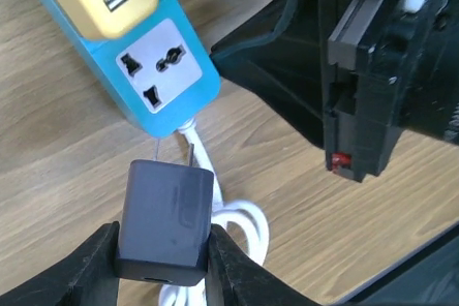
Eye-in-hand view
Estimate the width of the socket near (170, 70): is it above 0.8 in?
yes
If the blue power strip near (190, 84) had to go to where the socket near (170, 70) is, what would the move be in the camera's left/right, up/down and forward/back directions? Answer in inches.
0.4 in to the left / 0.2 in up / 0.3 in back
